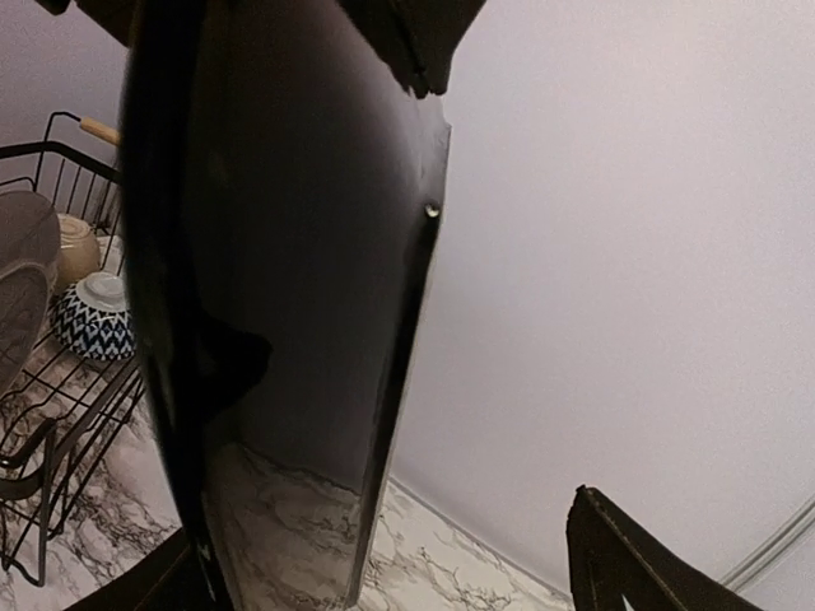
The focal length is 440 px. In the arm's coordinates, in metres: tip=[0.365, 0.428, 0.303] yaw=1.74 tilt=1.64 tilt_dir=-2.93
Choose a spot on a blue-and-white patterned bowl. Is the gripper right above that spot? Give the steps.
Blue-and-white patterned bowl: at (93, 320)
Spot straight below the gripper: below the picture
Gap right in the picture ≈ -0.215 m
Gap up in the picture ≈ 0.267 m
Picture right, in the arm's axes = (cos(yaw), sin(yaw)) = (cos(1.74), sin(1.74)) = (-0.168, 0.986)
Picture up, in the arm's axes = (-sin(yaw), cos(yaw)) = (-0.986, -0.168)
Move = gap right × picture right + gap up × picture up = -0.215 × (-0.168, 0.986) + 0.267 × (-0.986, -0.168) = (-0.227, -0.257) m
New position = tip + move = (0.365, 0.428) + (-0.227, -0.257) = (0.138, 0.171) m
Distance to move = √((-0.227)² + (-0.257)²) = 0.343 m
Lined up (within 0.02 m)? 0.343 ≥ 0.02, so no
